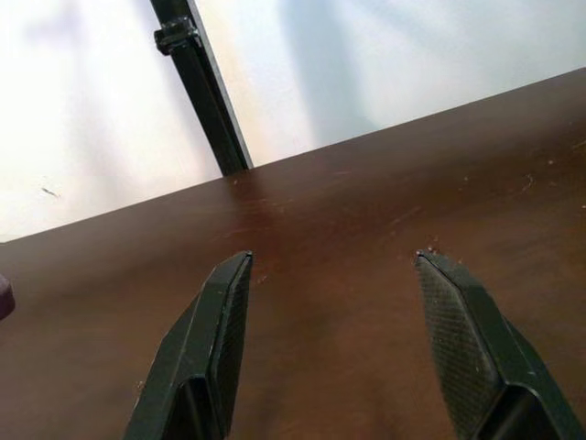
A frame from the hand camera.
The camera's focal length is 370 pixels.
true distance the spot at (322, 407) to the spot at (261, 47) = 684 mm
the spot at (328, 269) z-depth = 286 mm
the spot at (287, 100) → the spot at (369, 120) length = 185 mm
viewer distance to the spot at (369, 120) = 813 mm
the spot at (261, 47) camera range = 716 mm
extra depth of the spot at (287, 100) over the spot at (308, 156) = 256 mm
